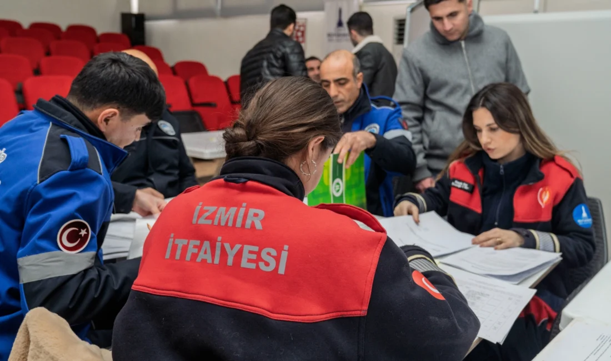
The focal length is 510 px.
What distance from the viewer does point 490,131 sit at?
1.76 m

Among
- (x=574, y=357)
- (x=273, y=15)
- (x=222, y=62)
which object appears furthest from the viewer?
(x=222, y=62)

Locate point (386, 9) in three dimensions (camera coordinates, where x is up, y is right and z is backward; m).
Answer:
(2.01, 0.95, -6.02)

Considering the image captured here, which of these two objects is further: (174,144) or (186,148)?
(186,148)

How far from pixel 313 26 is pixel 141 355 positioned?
250 inches

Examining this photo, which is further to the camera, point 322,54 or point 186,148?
point 322,54

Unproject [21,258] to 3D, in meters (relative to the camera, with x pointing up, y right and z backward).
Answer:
(-0.16, -0.57, -1.02)

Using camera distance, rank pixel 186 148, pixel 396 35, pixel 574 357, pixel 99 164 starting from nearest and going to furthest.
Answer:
pixel 574 357 → pixel 99 164 → pixel 186 148 → pixel 396 35

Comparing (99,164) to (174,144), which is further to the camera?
(174,144)

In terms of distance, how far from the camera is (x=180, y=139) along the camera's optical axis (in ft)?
7.50

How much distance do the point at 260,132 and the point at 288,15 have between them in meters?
3.13

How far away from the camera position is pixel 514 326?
1.36 metres

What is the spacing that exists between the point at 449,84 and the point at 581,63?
732mm

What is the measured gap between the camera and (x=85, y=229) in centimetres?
107

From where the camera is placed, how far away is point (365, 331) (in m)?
0.73

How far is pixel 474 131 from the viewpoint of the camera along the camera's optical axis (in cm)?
191

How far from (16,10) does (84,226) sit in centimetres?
756

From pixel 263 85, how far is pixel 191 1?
24.7 ft

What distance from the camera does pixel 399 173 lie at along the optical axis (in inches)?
81.1

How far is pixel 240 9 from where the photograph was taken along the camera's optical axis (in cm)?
738

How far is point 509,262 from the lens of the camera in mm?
1435

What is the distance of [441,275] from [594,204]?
1.15 meters

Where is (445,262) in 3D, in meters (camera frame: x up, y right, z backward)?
(-0.23, 0.40, -1.44)
